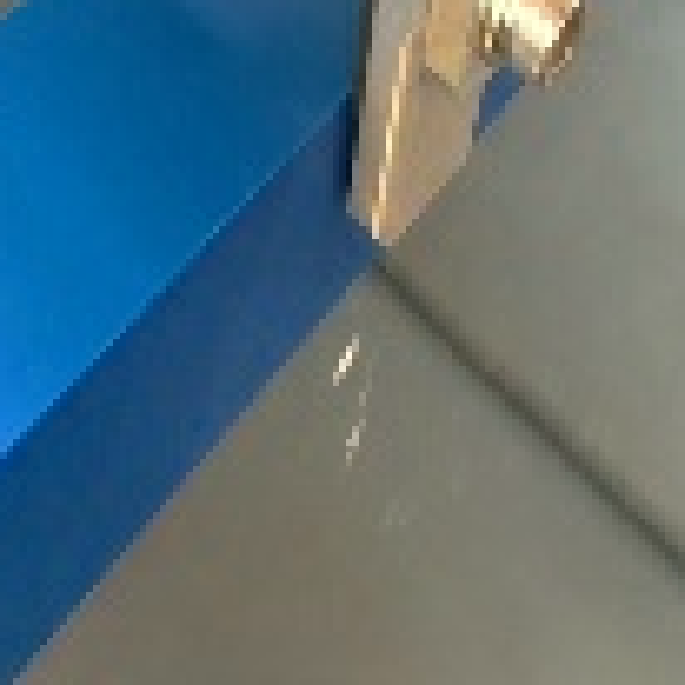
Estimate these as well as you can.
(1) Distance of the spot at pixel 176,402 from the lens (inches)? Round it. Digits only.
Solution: 6
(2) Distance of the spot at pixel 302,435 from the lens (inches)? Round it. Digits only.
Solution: 17
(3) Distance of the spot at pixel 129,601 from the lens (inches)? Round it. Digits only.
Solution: 16
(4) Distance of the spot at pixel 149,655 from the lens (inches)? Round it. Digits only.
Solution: 15
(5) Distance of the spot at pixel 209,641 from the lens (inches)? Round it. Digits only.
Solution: 15
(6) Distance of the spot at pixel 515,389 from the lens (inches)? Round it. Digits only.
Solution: 18
